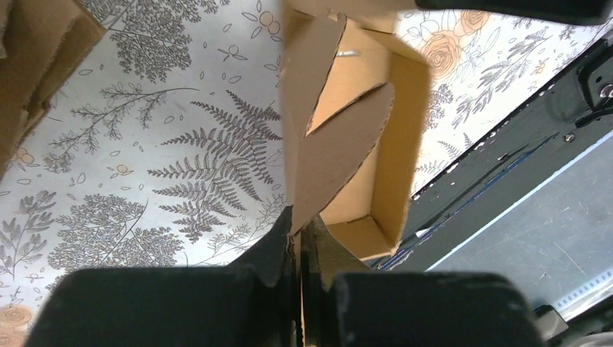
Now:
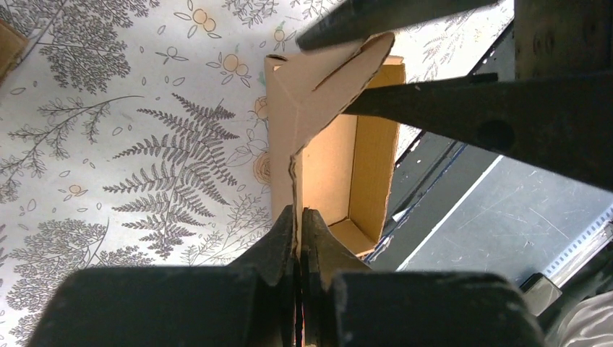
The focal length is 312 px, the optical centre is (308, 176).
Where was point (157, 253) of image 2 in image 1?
[187, 236]
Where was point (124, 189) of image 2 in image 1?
[167, 174]
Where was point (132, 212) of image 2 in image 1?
[170, 196]
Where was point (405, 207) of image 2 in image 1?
[430, 226]
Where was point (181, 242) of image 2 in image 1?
[211, 230]
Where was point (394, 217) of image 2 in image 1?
[417, 233]
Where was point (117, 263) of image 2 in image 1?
[149, 240]
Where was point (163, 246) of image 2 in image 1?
[194, 231]
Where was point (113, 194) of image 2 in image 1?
[155, 178]
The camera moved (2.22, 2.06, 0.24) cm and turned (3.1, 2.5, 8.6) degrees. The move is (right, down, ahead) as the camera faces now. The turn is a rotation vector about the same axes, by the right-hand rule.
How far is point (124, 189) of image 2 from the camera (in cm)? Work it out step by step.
In image 1: (167, 174)
Lens distortion: small
Corrected for the turn = (167, 174) rotated by (-3.1, -2.5, -8.6) degrees = (152, 214)
Shift in x = 152 - 124 = 28 px
Pixels from centre = 152 - 308 = -156 px
Depth = (focal length * move right - pixels from centre * move ahead) / shift = (312 * 2.22 - (-156) * 0.24) / 28 = (692.64 - (-37.44)) / 28 = 730.08 / 28 = 26.1 cm
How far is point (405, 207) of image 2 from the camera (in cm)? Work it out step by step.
In image 1: (430, 226)
Lens distortion: small
Corrected for the turn = (430, 226) rotated by (-3.1, -2.5, -8.6) degrees = (423, 225)
Shift in x = 423 - 405 = 18 px
Pixels from centre = 423 - 308 = 115 px
Depth = (focal length * move right - pixels from centre * move ahead) / shift = (312 * 2.22 - 115 * 0.24) / 18 = (692.64 - 27.6) / 18 = 665.04 / 18 = 36.9 cm
